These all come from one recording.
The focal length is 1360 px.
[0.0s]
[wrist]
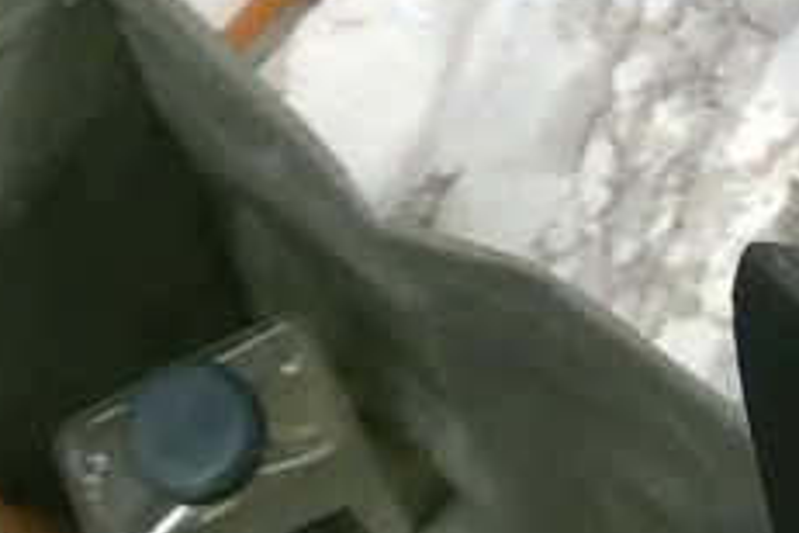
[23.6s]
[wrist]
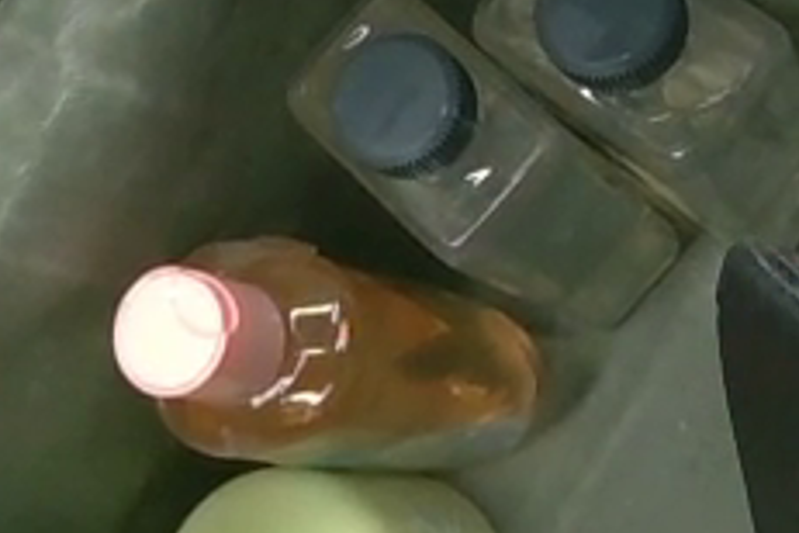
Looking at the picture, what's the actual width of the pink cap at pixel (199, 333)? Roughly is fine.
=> 0.03 m
